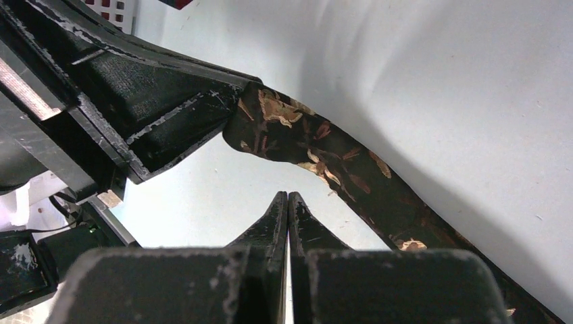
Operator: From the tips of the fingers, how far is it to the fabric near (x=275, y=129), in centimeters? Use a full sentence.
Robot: Measured at the fingertips, my distance to the fabric near (x=275, y=129) is 3.6 centimeters.
